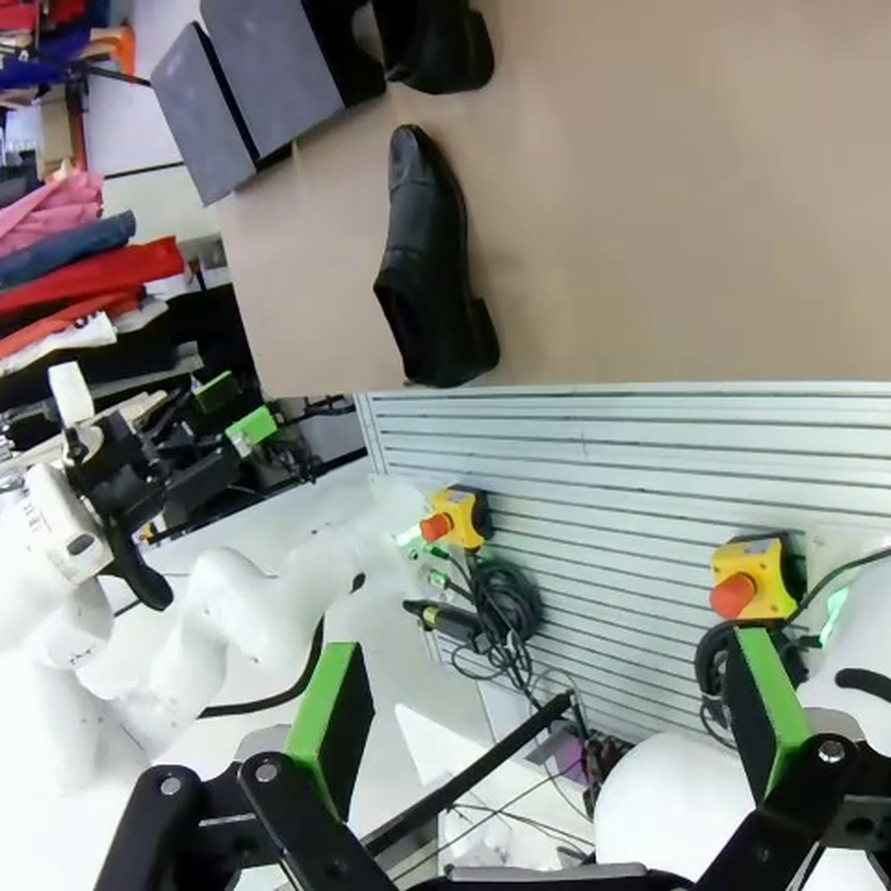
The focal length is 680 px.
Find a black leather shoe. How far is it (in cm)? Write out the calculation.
Pixel: (439, 323)
Edge pixels: (381, 267), (466, 247)
Size in pixels = sqrt((466 - 381)^2 + (267 - 247)^2) = 87 px
Physical size: about 8.8 cm
Distance = focal length * physical size / size in pixels = 680 * 8.8 / 87 = 68.8 cm
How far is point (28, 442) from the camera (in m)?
1.60
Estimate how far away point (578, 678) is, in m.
1.03
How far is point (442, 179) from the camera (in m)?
0.64
